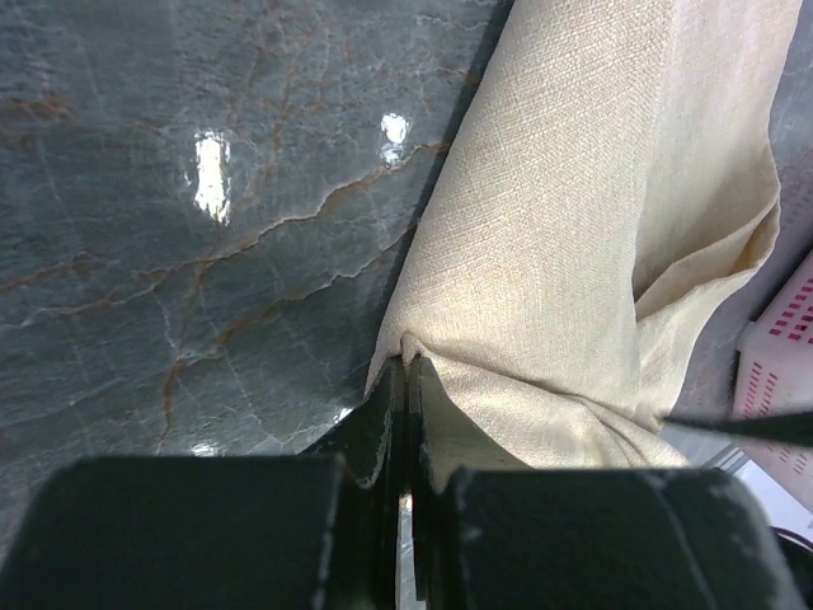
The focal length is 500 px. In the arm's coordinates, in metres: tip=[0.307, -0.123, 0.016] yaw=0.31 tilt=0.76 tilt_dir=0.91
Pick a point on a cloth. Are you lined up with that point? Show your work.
Cloth: pixel (605, 200)
Going straight down, the gripper lands at: (388, 354)
Gap right in the image ≈ 0.072 m
Gap up in the image ≈ 0.041 m
Image right, in the arm's axes = (cos(yaw), sin(yaw)) = (cos(0.31), sin(0.31)) = (0.952, 0.305)
Image up, in the arm's axes = (-sin(yaw), cos(yaw)) = (-0.305, 0.952)
Move = gap right × image right + gap up × image up = 0.072 × (0.952, 0.305) + 0.041 × (-0.305, 0.952) = (0.056, 0.061) m
Goal = tip + move = (0.307, -0.123) + (0.056, 0.061) = (0.363, -0.062) m
Distance to move = √(0.056² + 0.061²) = 0.083 m
Lined up (within 0.02 m)? 0.083 ≥ 0.02, so no
